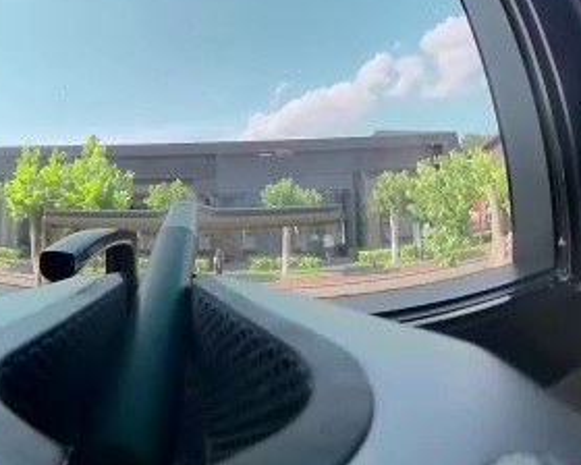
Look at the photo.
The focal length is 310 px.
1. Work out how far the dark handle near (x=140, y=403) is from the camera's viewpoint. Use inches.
3.2in, roughly.
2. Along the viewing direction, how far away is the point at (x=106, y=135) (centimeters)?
About 28.9cm from the camera.
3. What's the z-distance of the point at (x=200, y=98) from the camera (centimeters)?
The camera is 30.9cm from the point at (x=200, y=98).
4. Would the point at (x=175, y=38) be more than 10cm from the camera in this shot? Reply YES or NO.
YES
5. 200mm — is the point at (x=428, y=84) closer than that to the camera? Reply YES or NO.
NO
